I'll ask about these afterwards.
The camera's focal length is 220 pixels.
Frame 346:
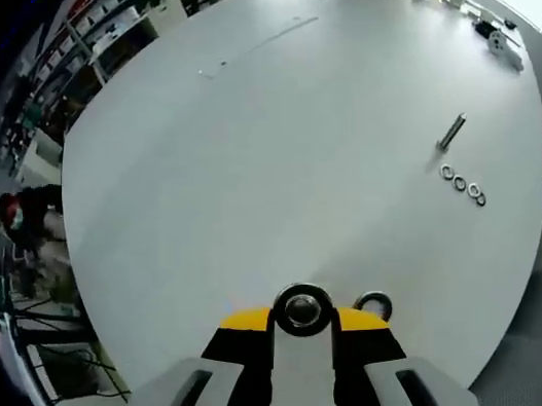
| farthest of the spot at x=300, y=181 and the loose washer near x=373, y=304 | the spot at x=300, y=181 |
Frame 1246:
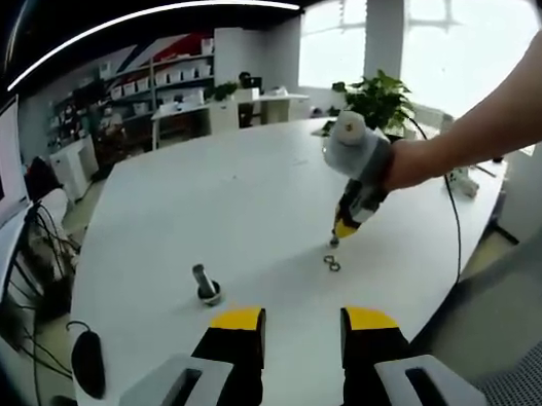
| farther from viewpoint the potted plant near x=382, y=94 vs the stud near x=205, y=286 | the potted plant |
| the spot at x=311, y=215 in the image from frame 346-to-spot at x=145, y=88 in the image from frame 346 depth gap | 7.9 inches |
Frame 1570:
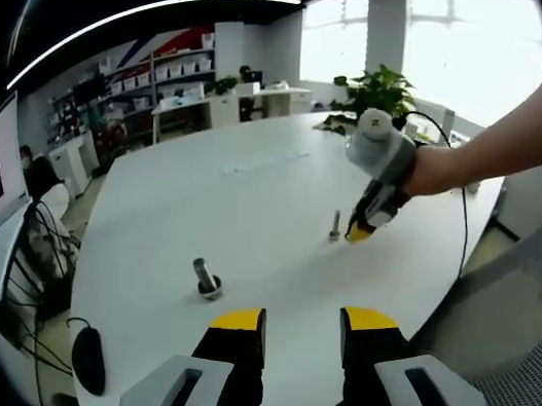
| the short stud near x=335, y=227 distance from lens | 14.4 inches |
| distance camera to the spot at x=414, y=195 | 9.0 inches |
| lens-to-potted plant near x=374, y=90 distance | 31.0 inches |
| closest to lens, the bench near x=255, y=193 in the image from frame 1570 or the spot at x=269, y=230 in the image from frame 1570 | the spot at x=269, y=230 in the image from frame 1570 |
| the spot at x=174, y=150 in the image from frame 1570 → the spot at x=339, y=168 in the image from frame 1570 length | 27.0 inches |
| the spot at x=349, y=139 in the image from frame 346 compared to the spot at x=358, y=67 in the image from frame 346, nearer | the spot at x=349, y=139 in the image from frame 346 |
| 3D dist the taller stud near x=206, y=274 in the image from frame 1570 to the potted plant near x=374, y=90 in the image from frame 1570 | 37.3 inches |
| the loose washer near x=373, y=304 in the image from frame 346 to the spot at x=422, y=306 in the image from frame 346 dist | 2.0 inches |
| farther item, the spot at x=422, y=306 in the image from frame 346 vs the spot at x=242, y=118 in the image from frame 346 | the spot at x=242, y=118 in the image from frame 346 |
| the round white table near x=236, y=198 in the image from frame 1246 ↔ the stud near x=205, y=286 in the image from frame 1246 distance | 11.5 inches |
